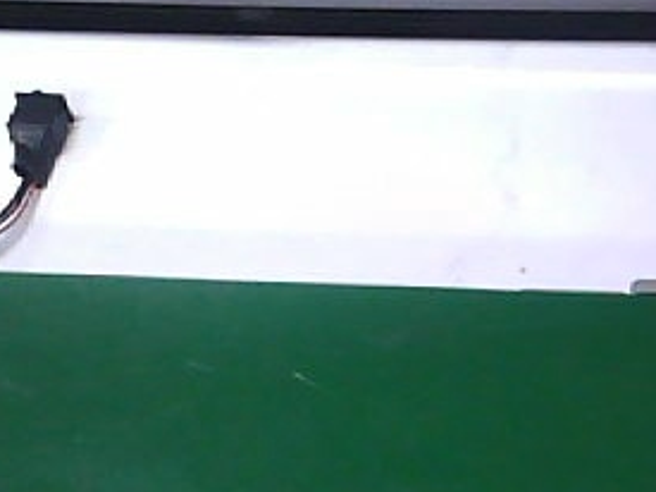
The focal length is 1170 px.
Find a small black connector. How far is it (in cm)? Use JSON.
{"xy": [44, 118], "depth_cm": 46.9}
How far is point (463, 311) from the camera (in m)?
0.339
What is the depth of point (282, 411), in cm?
32.7
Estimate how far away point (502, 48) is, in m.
0.487
